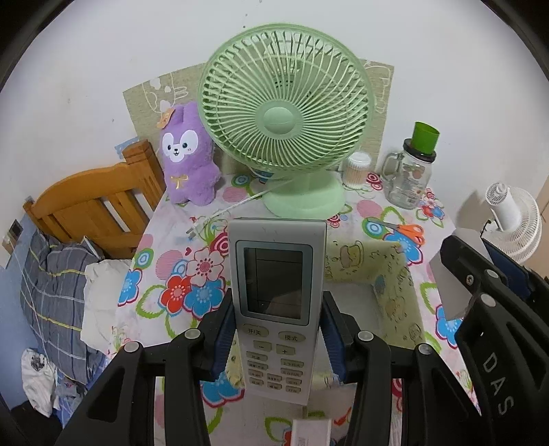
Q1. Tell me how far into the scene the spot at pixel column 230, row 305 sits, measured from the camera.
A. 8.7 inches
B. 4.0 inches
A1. B

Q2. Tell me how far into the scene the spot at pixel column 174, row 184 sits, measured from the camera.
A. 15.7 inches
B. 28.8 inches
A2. A

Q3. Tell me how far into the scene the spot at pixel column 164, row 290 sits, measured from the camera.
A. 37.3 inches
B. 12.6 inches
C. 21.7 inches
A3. B

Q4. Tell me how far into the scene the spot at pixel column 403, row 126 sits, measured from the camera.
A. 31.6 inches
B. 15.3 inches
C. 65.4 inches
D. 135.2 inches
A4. B

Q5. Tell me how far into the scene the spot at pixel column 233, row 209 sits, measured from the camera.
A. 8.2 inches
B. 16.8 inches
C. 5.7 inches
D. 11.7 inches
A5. B

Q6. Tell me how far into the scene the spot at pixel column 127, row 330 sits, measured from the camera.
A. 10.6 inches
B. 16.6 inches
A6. A

